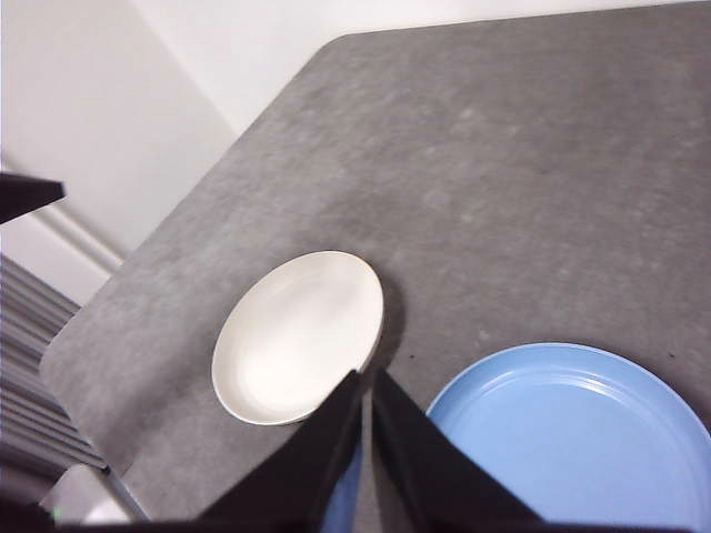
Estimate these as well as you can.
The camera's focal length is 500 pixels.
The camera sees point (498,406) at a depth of 38.4 cm.
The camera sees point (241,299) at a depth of 57.9 cm.
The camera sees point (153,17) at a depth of 126.7 cm.
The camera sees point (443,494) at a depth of 7.1 cm.
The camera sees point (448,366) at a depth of 43.3 cm.
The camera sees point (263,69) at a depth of 121.8 cm.
